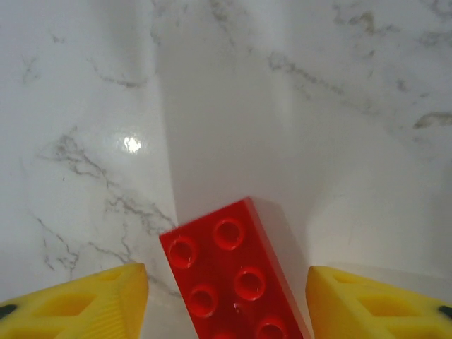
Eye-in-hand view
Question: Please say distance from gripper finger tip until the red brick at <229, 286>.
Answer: The fingertips are 0.3in from the red brick at <229, 286>.

